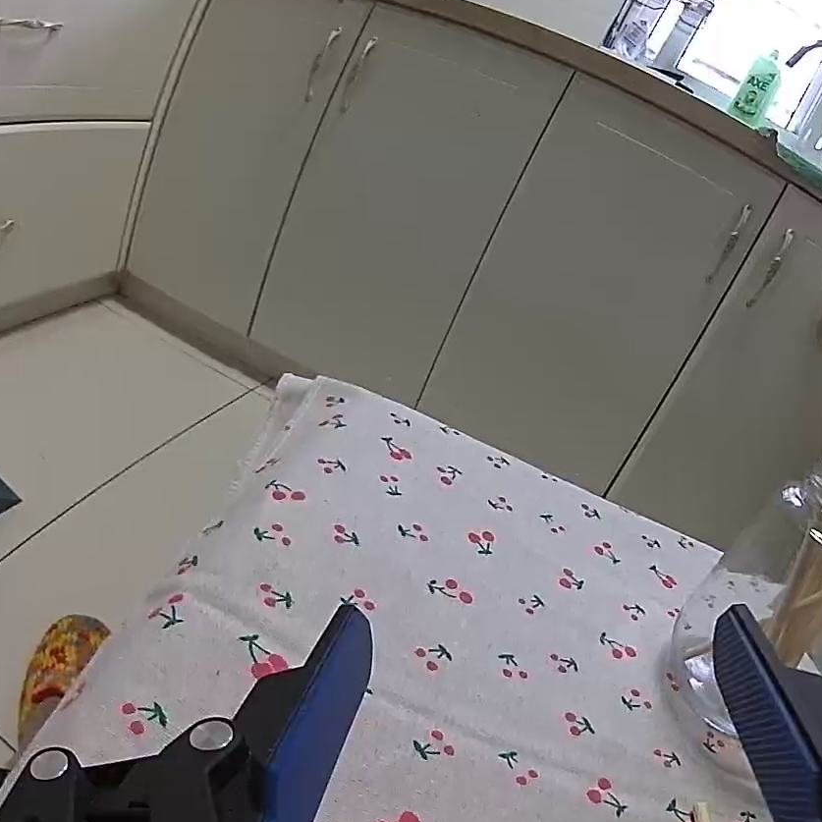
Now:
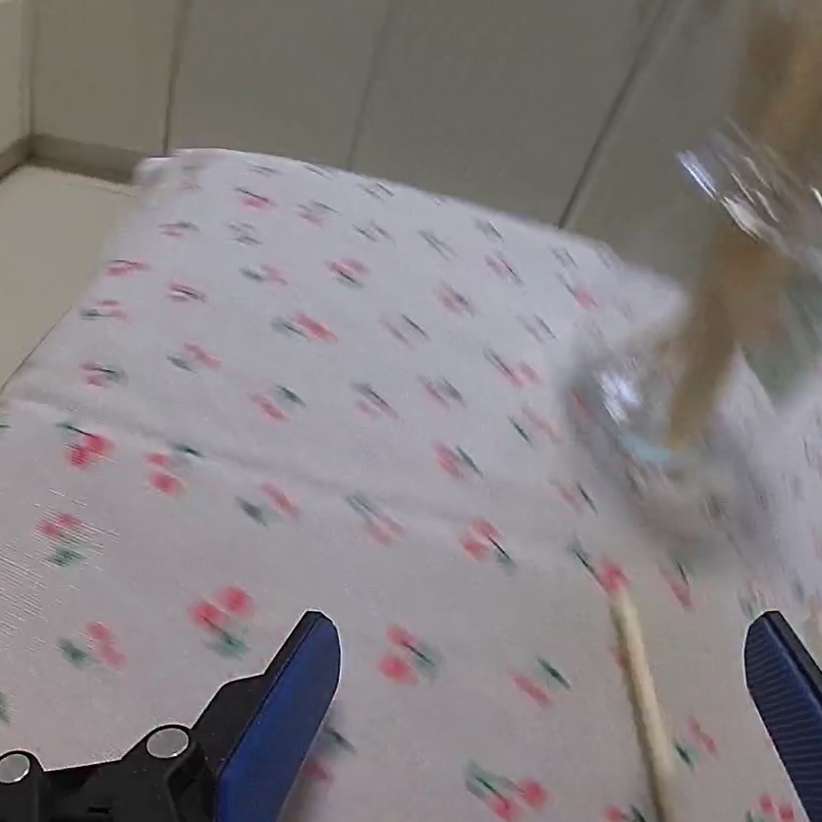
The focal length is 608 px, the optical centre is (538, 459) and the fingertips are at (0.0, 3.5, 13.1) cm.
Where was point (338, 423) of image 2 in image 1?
[482, 682]
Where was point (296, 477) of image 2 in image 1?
[453, 726]
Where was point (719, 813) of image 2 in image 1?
out of view
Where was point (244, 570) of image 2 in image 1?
[414, 796]
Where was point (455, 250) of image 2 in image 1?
[566, 530]
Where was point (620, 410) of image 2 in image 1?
[704, 689]
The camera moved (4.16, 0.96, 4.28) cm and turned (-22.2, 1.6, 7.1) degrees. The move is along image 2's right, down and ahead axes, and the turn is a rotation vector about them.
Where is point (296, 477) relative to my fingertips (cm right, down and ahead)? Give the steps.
In image 1: (453, 726)
Lens distortion: large, but it has little effect on this depth
Corrected for the turn = (453, 726) rotated by (22.2, -1.6, -7.1) degrees = (461, 485)
Disparity in x = 461 − 296 = 165 px
Pixels from centre = 461 − 538 = -77 px
Depth = (focal length × move right − pixels from centre × move ahead) / disparity = (608 × 4.16 − (-77) × 4.28) / 165 = (2529.28 − (-329.56)) / 165 = 2858.84 / 165 = 17.3 cm
Right of the camera ≈ -7.3 cm
Down from the camera ≈ 0.6 cm
Offset = (right, down, depth) − fingertips = (-7.3, 0.6, 17.3) − (0.0, 3.5, 13.1) = (-7.3, -2.9, 4.2) cm
Is that point where the fingertips would close? no
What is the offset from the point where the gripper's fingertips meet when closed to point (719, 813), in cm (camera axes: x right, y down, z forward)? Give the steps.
In image 1: out of view, so can't triangulate
Estimated depth ≈ 14.4 cm
Right of the camera ≈ 5.1 cm
Down from the camera ≈ 10.0 cm
Offset = (right, down, depth) − fingertips = (5.1, 10.0, 14.4) − (0.0, 3.5, 13.1) = (5.1, 6.5, 1.3) cm
Is that point where the fingertips would close? no
